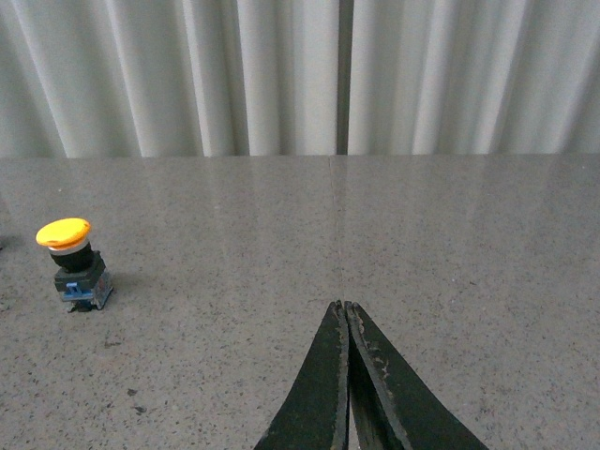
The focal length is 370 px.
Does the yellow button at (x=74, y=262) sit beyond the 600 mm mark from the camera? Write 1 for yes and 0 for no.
0
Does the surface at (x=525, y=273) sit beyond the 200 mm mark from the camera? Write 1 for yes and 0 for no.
1
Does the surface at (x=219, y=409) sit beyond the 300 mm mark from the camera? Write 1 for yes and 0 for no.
0
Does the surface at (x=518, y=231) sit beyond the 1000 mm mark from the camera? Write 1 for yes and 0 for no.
0
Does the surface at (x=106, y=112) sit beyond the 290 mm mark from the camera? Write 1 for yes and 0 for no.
1
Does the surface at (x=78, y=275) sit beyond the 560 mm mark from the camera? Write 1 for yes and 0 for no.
0
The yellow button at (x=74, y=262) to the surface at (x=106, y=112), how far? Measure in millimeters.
roughly 464 mm
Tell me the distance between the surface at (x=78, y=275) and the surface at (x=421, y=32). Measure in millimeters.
roughly 566 mm
